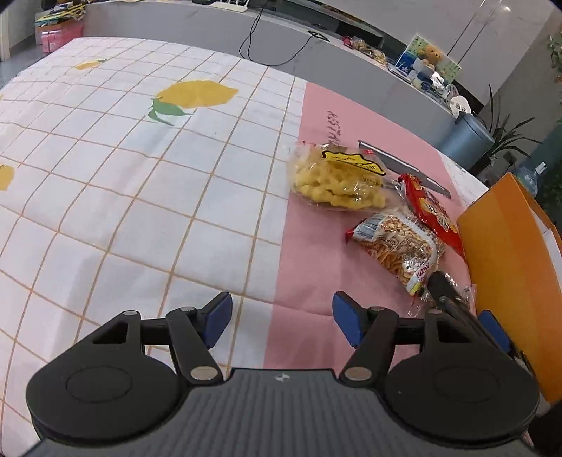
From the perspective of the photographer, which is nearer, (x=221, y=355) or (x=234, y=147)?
(x=221, y=355)

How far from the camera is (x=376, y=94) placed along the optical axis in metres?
1.241

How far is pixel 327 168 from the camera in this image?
0.212 m

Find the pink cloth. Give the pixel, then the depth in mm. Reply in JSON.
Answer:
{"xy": [316, 267], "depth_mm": 204}

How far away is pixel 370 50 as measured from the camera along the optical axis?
3.936 ft

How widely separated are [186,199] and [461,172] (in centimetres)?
52.3

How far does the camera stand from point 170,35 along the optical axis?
1.039 m

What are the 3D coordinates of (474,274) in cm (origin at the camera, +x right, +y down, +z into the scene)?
(24.2, 4.9, 26.9)

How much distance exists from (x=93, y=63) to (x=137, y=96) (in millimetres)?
155

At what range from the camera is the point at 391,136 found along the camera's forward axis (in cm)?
38.7

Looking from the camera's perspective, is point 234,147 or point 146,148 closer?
point 146,148

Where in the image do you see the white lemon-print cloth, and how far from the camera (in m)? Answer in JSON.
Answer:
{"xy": [141, 169], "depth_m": 0.194}

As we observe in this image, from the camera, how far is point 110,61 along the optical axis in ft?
0.879

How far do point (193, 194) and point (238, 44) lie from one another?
4.359 feet

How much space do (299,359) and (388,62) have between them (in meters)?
1.687

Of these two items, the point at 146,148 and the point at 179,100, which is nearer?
the point at 146,148

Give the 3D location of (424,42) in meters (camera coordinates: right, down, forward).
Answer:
(0.833, -1.145, 1.074)

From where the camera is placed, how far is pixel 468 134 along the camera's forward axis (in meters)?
1.117

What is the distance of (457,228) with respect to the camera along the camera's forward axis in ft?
1.042
